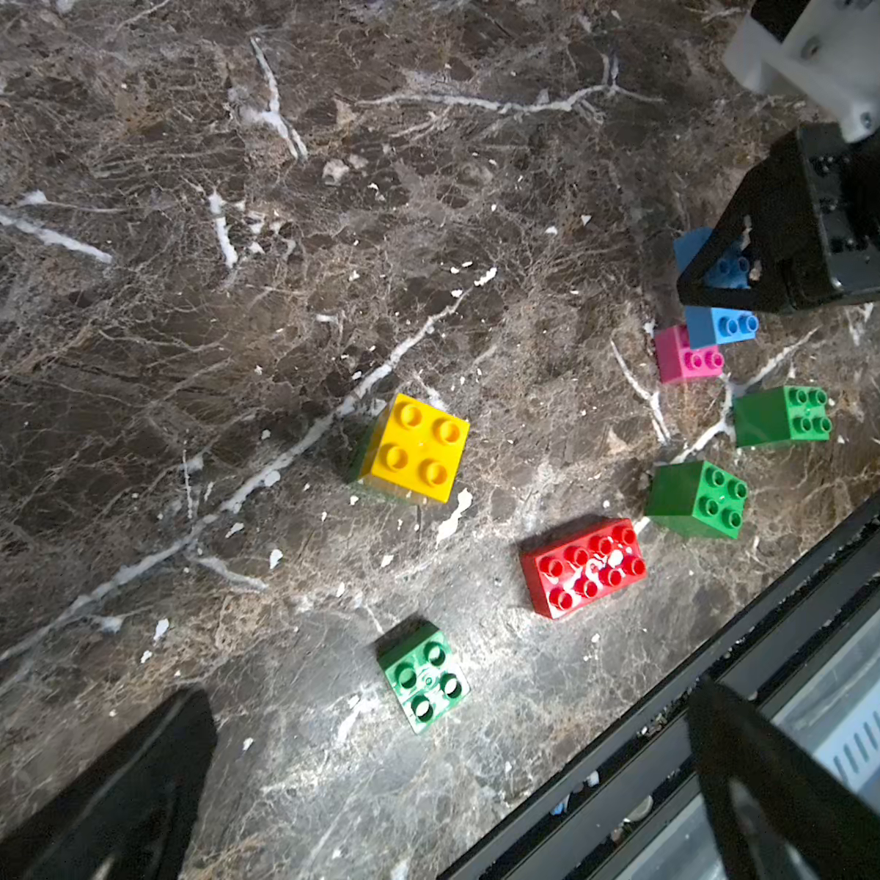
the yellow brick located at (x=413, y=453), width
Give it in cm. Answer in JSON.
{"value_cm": 3.5}
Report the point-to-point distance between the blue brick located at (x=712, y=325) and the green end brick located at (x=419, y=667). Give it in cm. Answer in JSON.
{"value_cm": 23.4}
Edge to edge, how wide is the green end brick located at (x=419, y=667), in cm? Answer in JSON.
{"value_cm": 3.0}
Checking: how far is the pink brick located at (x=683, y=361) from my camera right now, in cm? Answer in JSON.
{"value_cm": 30.5}
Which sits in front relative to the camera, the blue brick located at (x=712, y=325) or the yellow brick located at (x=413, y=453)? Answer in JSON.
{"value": "yellow brick"}
